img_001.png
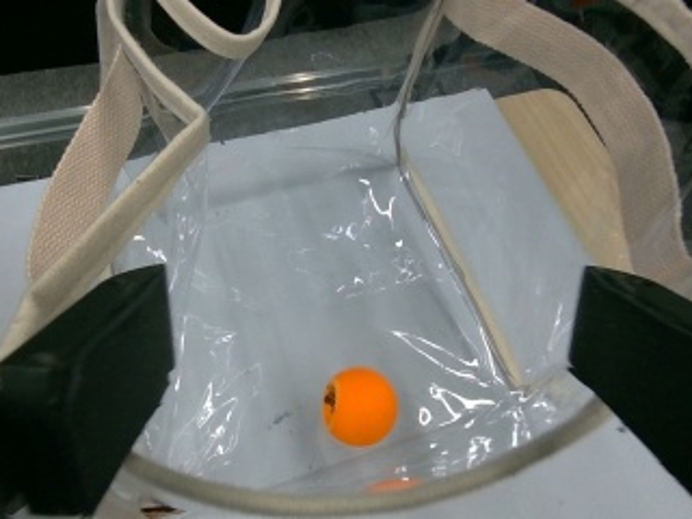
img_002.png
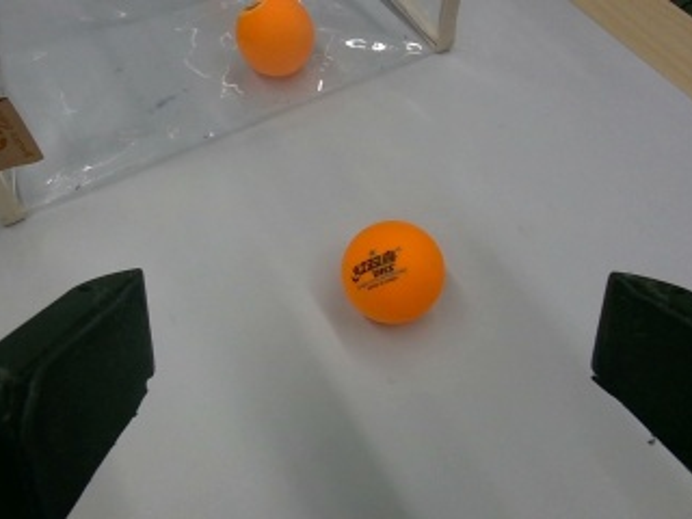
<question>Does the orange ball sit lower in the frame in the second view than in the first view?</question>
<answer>no</answer>
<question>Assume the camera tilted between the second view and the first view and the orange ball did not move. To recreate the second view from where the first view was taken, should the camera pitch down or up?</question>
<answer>down</answer>
